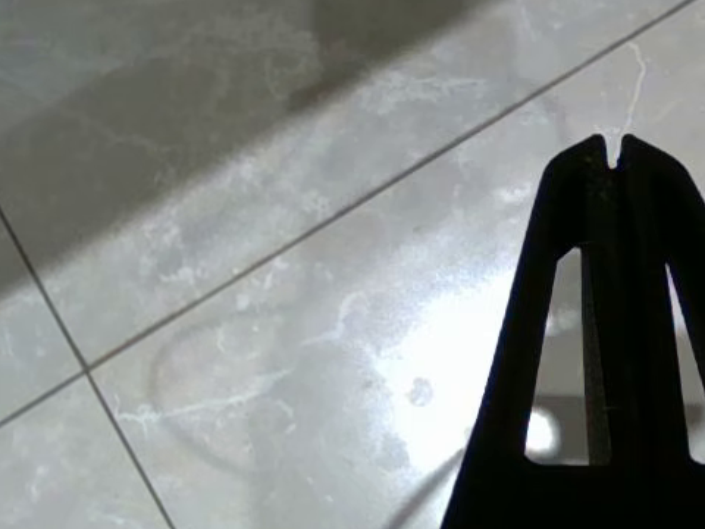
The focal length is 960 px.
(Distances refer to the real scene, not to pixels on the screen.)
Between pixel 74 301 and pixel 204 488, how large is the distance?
0.524 feet

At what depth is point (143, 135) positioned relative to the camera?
2.376 ft

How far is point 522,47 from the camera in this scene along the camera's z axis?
68.4 centimetres

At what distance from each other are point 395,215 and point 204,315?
0.148 metres

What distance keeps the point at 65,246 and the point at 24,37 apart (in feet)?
0.526

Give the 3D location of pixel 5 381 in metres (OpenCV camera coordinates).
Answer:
(-0.233, 0.079, 0.721)

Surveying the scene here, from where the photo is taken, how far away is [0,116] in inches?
29.39

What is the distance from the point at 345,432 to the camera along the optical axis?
671 millimetres

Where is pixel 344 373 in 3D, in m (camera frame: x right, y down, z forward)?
(-0.003, 0.074, 0.676)

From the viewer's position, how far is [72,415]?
0.709m

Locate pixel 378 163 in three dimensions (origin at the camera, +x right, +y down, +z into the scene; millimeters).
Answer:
(20, -72, 691)

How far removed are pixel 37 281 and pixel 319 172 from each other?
0.211m

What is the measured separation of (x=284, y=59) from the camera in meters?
0.713

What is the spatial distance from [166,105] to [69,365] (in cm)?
19.4

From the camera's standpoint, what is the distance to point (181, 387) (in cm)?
69.6

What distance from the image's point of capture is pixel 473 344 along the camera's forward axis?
660mm

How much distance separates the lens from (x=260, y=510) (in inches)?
26.59

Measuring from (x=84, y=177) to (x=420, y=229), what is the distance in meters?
0.244
